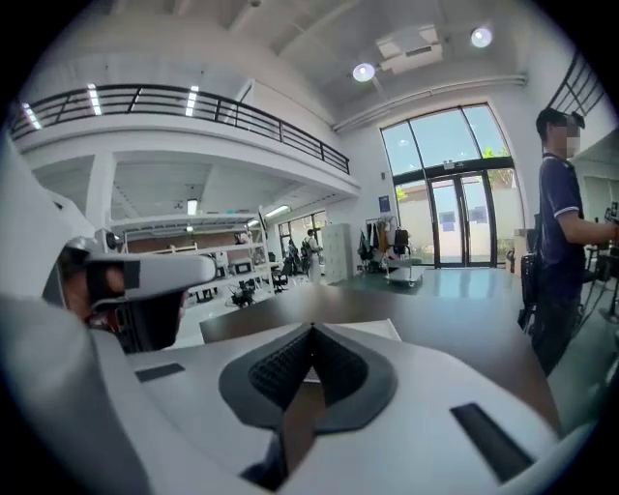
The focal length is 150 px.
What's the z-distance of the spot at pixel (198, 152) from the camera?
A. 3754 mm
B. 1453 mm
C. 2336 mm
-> B. 1453 mm
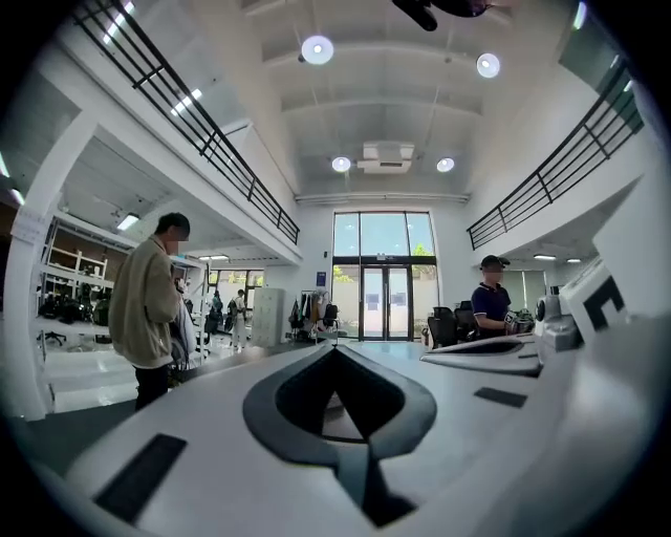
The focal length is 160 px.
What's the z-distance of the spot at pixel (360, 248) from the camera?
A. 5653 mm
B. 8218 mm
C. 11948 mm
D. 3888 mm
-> A. 5653 mm
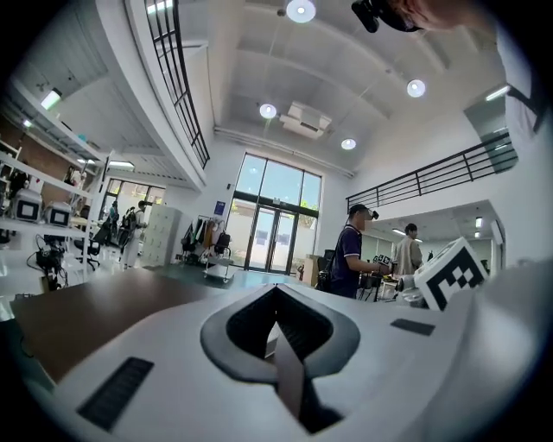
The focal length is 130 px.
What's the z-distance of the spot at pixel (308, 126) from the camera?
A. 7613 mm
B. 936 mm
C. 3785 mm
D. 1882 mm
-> C. 3785 mm
